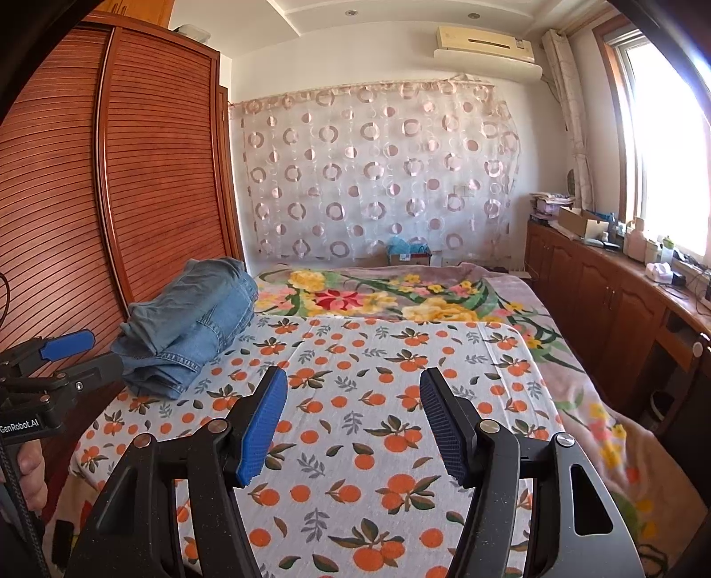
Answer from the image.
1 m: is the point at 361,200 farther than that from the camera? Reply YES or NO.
YES
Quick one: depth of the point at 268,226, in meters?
about 2.305 m
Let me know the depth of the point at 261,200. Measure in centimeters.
about 220.8 cm
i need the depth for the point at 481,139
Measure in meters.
about 1.771 m
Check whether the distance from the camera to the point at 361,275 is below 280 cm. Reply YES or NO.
YES
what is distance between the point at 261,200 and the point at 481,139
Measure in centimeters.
about 188.7 cm
